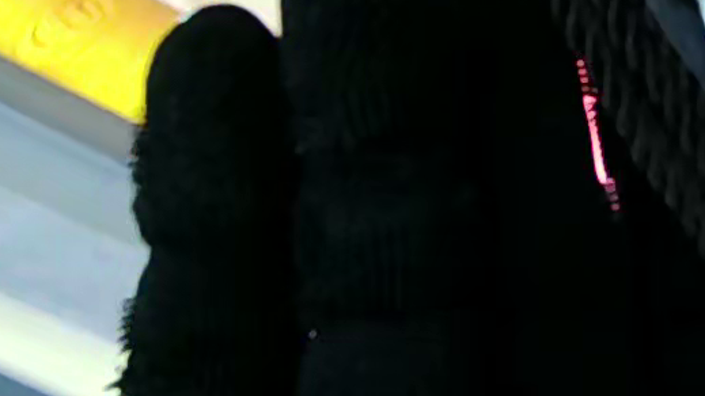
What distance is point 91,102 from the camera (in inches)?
14.82

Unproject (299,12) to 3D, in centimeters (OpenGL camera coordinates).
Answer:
(-0.5, 2.0, -8.3)

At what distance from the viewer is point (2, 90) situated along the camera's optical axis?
1.206 feet

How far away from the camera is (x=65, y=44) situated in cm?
38.1

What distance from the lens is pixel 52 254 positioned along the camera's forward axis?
1.160 feet

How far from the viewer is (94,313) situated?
1.148 feet

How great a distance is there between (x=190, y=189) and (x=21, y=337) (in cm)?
27.8

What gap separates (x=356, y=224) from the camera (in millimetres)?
83

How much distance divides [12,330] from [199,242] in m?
0.28

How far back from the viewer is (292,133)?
0.09 metres

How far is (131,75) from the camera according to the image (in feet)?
1.26

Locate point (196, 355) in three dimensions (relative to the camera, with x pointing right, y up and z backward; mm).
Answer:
(-16, -17, -92)

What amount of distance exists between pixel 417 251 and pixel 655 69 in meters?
0.04

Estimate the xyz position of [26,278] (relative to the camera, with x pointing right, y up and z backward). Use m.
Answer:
(-0.126, -0.030, -0.348)

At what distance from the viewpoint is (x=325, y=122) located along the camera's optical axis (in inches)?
3.27
